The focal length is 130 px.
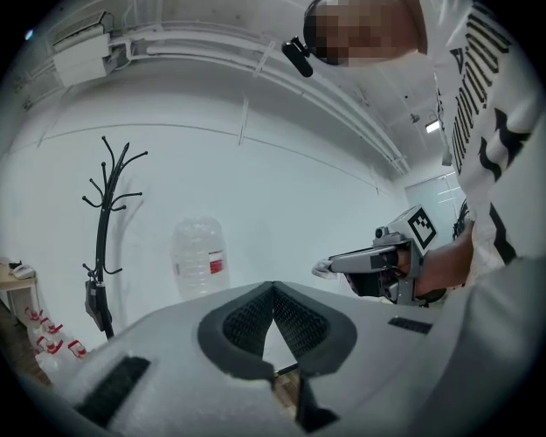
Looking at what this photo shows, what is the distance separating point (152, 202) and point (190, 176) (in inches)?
12.44

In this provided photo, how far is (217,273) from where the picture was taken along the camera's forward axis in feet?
1.985

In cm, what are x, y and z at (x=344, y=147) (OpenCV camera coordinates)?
(107.6, -106.7, 169.6)

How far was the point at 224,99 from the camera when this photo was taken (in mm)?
1032

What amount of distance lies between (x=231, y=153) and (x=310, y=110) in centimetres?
144.5

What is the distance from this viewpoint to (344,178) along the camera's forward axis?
1547 millimetres

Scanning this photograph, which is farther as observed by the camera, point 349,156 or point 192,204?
point 349,156

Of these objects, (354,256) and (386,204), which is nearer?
(354,256)

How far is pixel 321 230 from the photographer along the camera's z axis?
1.236m

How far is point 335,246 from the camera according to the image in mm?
1278

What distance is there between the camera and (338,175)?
1.504 m

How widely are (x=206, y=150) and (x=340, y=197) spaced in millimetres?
1446

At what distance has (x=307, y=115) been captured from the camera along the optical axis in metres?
1.485

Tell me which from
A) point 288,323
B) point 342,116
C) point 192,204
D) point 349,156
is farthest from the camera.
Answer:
point 349,156

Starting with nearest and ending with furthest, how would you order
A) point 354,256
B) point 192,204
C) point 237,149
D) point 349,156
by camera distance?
point 354,256, point 192,204, point 237,149, point 349,156

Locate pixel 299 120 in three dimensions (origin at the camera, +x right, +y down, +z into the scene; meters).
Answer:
(0.329, -1.222, 1.398)

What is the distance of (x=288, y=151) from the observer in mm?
1239

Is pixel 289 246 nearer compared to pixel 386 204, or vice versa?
pixel 289 246

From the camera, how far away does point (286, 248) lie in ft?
3.433

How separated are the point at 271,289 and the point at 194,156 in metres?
1.104

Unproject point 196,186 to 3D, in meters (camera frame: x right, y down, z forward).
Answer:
(-0.538, -0.227, 0.843)

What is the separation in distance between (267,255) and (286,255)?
0.159m

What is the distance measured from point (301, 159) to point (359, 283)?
133.4 cm
